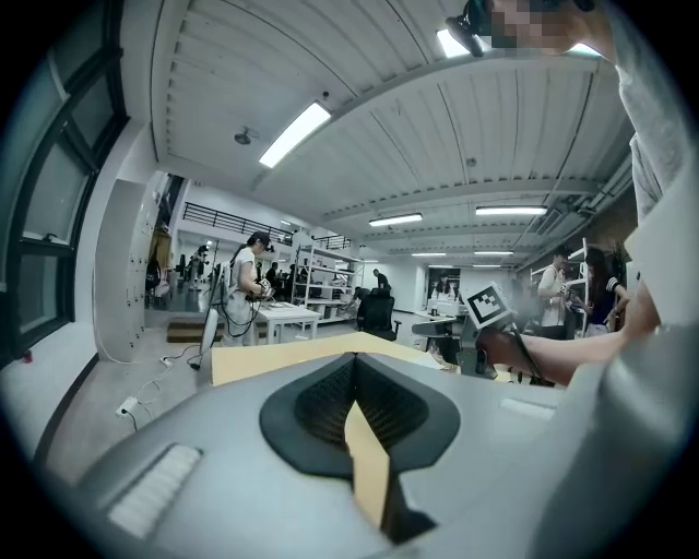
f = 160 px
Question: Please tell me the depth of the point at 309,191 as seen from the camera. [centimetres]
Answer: 305.6 centimetres.

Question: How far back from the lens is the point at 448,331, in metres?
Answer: 0.270 metres or so.

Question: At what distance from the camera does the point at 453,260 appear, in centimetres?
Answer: I'd estimate 449.0 centimetres.

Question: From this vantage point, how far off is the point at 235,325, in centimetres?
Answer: Looks like 127.8 centimetres.

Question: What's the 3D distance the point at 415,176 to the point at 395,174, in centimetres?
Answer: My estimate is 30.5 centimetres.

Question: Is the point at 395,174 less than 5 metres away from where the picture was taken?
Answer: Yes

